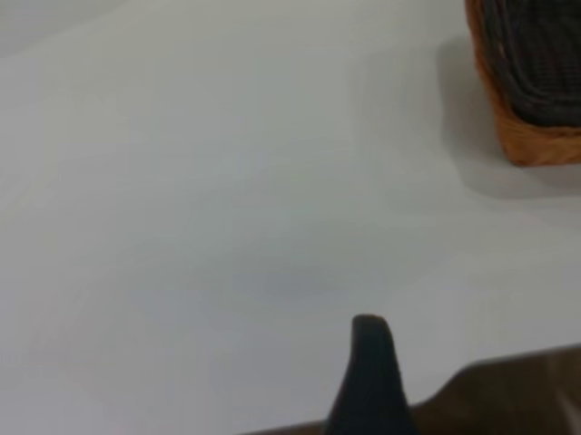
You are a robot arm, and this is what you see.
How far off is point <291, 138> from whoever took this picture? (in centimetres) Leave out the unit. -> 56.5
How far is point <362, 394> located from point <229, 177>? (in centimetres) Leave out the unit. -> 46.8
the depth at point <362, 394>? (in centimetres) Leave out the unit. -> 9.3
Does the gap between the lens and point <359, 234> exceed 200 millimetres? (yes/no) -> yes
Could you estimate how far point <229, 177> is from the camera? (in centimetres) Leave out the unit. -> 54.9
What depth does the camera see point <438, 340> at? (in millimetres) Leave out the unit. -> 457
